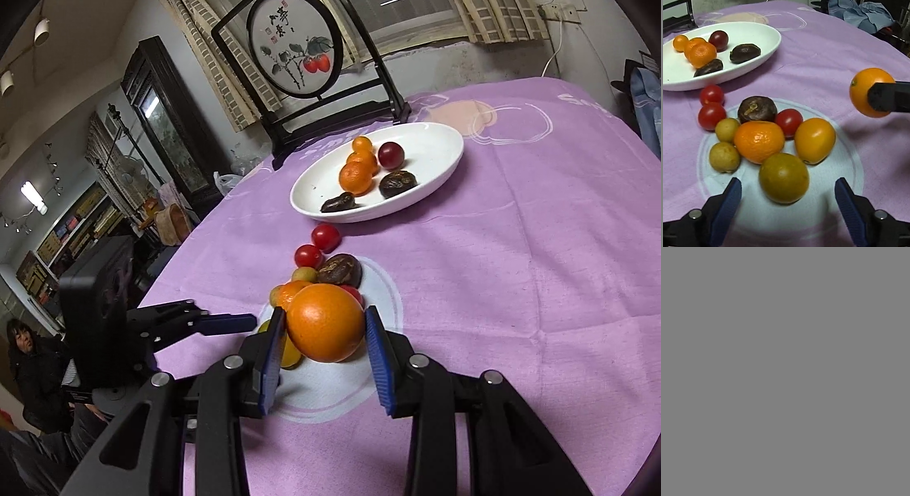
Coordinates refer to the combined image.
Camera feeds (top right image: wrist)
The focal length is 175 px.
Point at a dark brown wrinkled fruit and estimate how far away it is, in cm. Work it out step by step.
Pixel: (757, 109)
Edges: (738, 110), (776, 108)
Size in the image = √((776 − 738)² + (110 − 108)²) = 38 px
True size ≈ 4.0 cm
Distance = focal length × true size ÷ size in the image = 175 × 4.0 ÷ 38 = 18.4 cm
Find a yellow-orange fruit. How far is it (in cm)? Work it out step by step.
Pixel: (815, 140)
Edges: (797, 128), (830, 152)
Size in the image = √((830 − 797)² + (152 − 128)²) = 41 px
True size ≈ 3.6 cm
Distance = focal length × true size ÷ size in the image = 175 × 3.6 ÷ 41 = 15.4 cm
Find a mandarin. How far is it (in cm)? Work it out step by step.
Pixel: (759, 141)
Edges: (739, 152), (779, 126)
Size in the image = √((779 − 739)² + (152 − 126)²) = 48 px
True size ≈ 4.0 cm
Distance = focal length × true size ÷ size in the image = 175 × 4.0 ÷ 48 = 14.6 cm
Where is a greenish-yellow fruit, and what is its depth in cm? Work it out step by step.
Pixel: (784, 178)
Edges: (770, 156), (799, 199)
Size in the image = √((799 − 770)² + (199 − 156)²) = 52 px
True size ≈ 3.8 cm
Distance = focal length × true size ÷ size in the image = 175 × 3.8 ÷ 52 = 12.8 cm
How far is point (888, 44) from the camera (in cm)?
38.8
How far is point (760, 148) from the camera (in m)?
0.132
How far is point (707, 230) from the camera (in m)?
0.065
